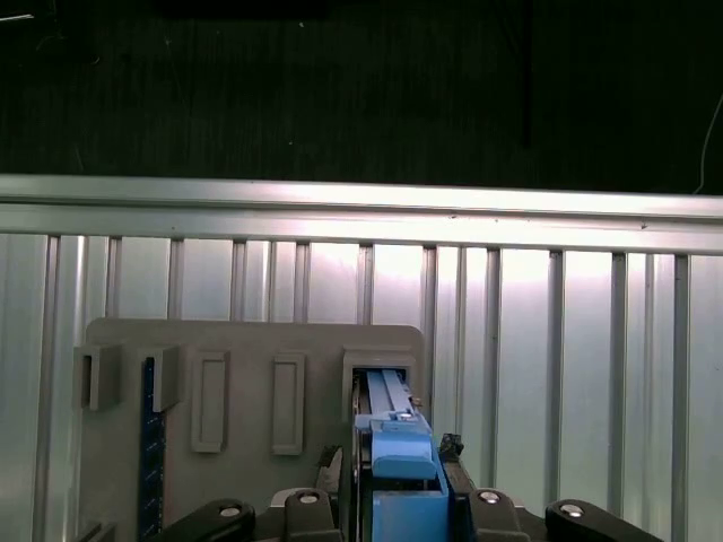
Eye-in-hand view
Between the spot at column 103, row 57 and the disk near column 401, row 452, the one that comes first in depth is the disk near column 401, row 452.
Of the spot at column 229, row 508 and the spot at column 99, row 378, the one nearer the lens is the spot at column 229, row 508.
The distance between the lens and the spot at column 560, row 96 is 1096 mm.
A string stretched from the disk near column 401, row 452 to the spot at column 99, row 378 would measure 203 mm.
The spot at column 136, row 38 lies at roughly 1105 mm from the camera.
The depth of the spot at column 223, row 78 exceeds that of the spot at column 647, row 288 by 825 mm.
